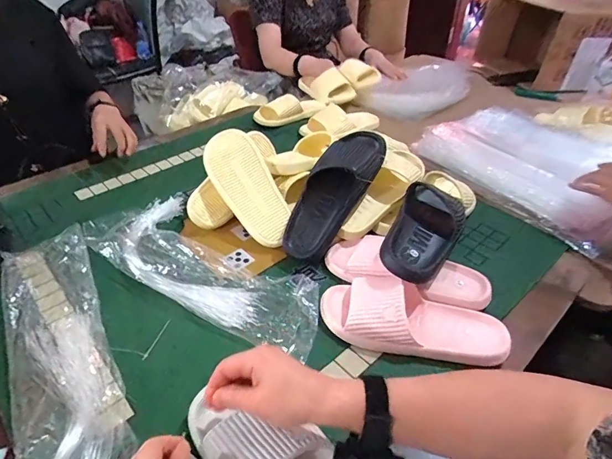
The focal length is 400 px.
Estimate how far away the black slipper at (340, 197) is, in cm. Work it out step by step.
Edge pixels: (369, 131), (294, 258)
True size parallel to the image plane ≈ 26.0 cm
Size in the image = √((369 - 294)² + (258 - 131)²) = 147 px
Depth = focal length × true size / size in the image = 400 × 26.0 / 147 = 70.7 cm
